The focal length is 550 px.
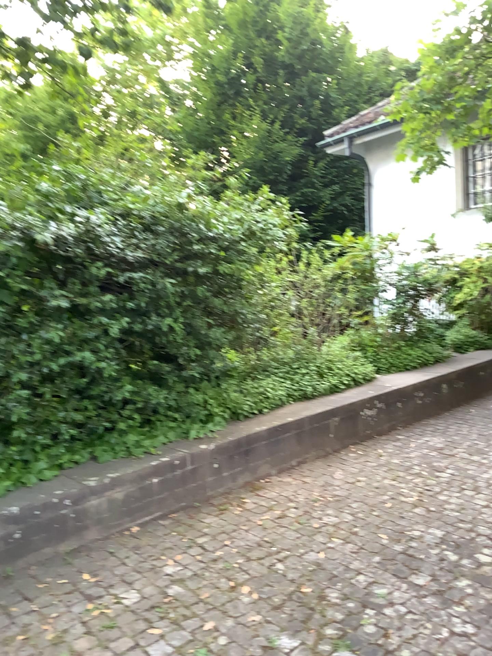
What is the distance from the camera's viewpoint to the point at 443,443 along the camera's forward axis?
188 inches

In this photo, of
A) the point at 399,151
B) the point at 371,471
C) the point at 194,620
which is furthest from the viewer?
the point at 399,151

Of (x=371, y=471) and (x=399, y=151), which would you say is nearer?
(x=371, y=471)

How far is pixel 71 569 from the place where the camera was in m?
2.86

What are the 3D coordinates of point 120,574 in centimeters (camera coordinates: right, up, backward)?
(-65, -127, -280)

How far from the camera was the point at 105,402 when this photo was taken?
11.9ft

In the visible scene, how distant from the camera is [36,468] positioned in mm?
3277

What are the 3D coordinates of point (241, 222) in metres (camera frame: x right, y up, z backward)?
(-0.04, 0.74, -3.91)

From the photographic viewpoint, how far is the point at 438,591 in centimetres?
258

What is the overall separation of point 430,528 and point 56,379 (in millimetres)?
2438

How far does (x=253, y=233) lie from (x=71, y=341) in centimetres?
151

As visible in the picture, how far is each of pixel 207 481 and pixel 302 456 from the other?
3.30 feet

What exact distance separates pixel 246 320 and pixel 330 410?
3.62 ft

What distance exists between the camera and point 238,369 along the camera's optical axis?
14.5ft

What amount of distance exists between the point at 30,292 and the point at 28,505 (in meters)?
1.23

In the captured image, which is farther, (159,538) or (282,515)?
(282,515)

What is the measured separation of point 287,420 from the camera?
4355mm

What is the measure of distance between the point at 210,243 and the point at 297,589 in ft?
7.47

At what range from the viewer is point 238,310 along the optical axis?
419 cm

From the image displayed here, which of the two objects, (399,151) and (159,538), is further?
(399,151)

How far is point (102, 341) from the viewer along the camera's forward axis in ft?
11.6

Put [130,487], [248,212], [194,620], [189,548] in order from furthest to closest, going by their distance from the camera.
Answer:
1. [248,212]
2. [130,487]
3. [189,548]
4. [194,620]

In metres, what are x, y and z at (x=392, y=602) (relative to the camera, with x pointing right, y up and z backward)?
(0.67, -1.27, -2.51)
